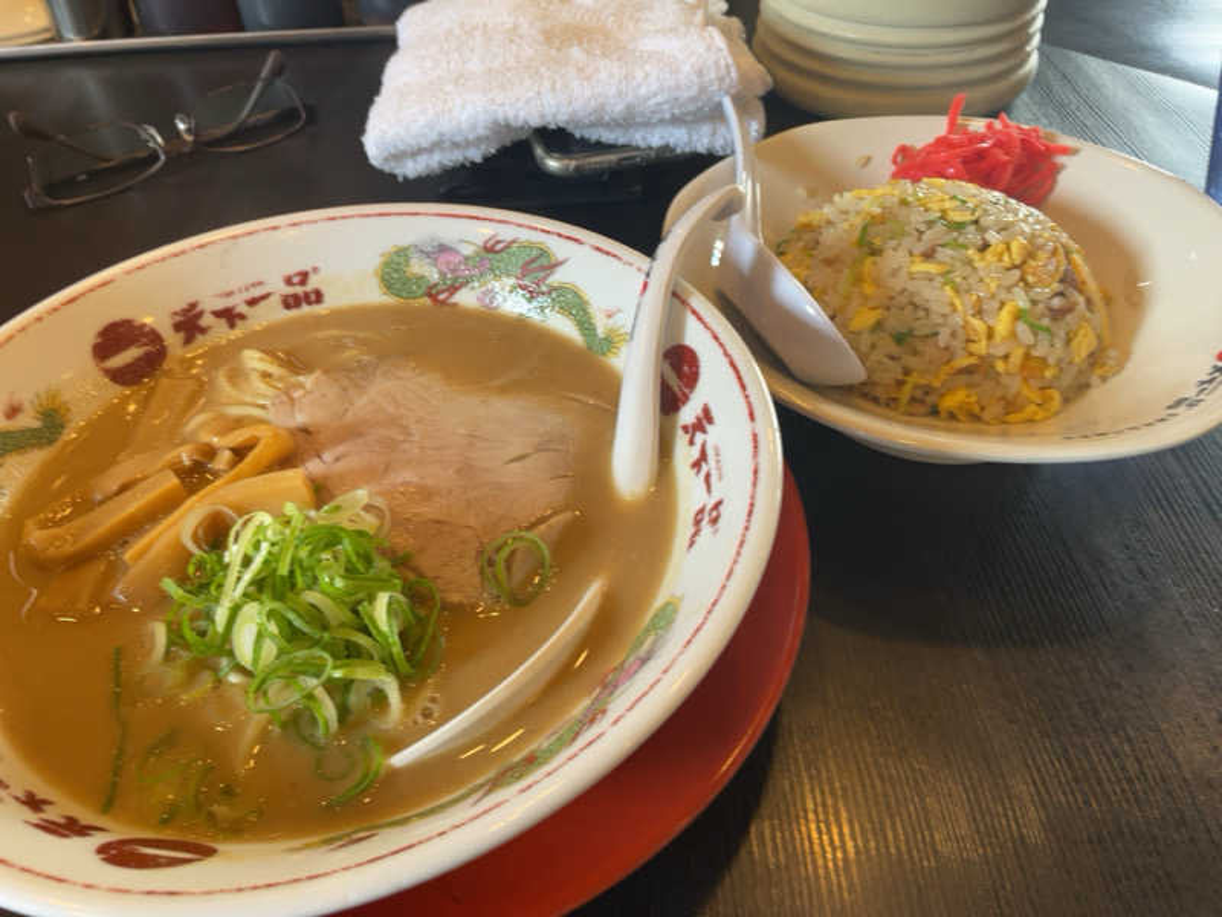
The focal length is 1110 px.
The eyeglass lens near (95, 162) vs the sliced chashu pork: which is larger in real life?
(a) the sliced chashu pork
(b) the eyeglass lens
(a)

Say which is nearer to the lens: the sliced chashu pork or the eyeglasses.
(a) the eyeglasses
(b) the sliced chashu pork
(b)

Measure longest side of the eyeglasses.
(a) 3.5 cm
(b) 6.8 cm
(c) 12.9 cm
(c)

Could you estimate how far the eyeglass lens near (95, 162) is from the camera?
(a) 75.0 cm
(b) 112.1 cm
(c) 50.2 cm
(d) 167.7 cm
(c)

